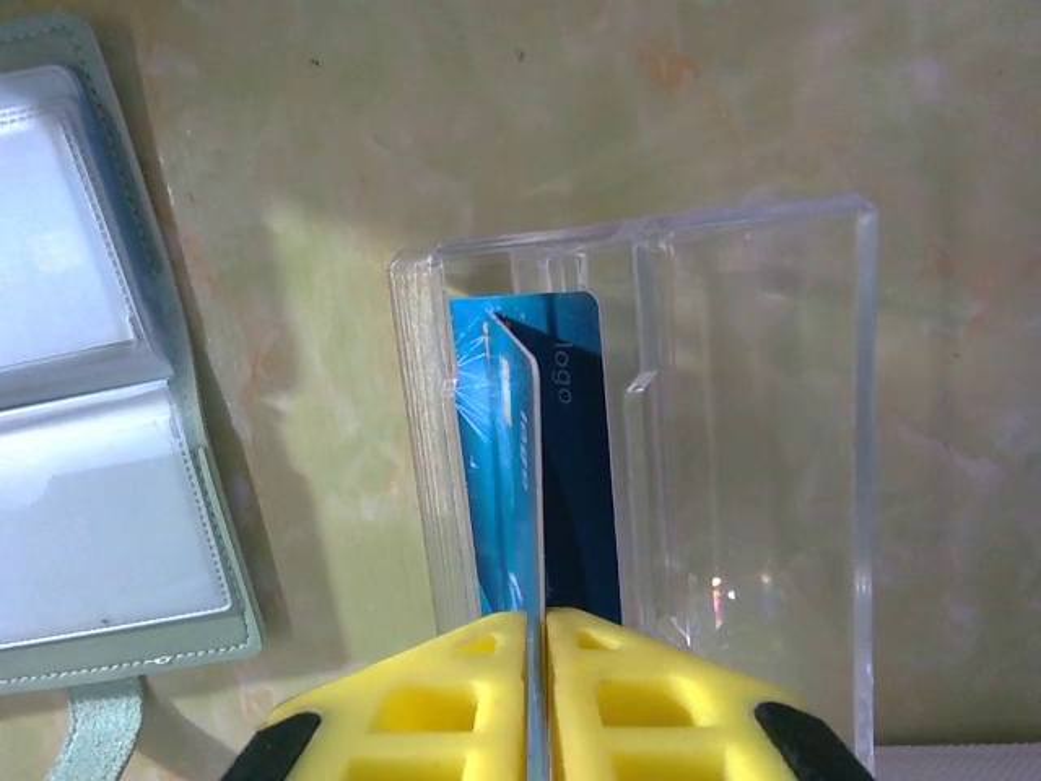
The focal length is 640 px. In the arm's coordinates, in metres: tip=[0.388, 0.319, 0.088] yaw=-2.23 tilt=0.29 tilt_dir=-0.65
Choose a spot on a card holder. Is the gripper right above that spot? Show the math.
Card holder: at (98, 474)
Spot straight below the gripper: (535, 560)
Gap right in the picture ≈ -0.109 m
Gap up in the picture ≈ 0.009 m
Picture right, in the arm's axes = (cos(yaw), sin(yaw)) = (cos(-2.23), sin(-2.23)) = (-0.612, -0.790)
Picture up, in the arm's axes = (-sin(yaw), cos(yaw)) = (0.790, -0.612)
Move = gap right × picture right + gap up × picture up = -0.109 × (-0.612, -0.790) + 0.009 × (0.790, -0.612) = (0.074, 0.081) m
New position = tip + move = (0.388, 0.319) + (0.074, 0.081) = (0.462, 0.400) m
Distance to move = √(0.074² + 0.081²) = 0.110 m
Lined up (within 0.02 m)? 0.110 ≥ 0.02, so no
